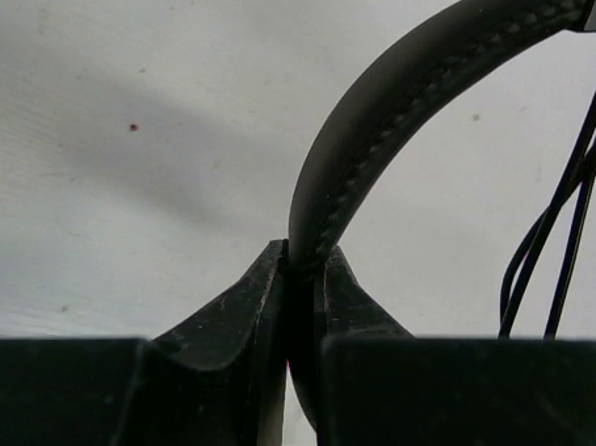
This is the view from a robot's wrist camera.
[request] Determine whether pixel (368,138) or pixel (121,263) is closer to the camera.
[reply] Pixel (368,138)
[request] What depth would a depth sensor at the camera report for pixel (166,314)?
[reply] 31.3 cm
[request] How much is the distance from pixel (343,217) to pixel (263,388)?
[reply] 4.1 cm
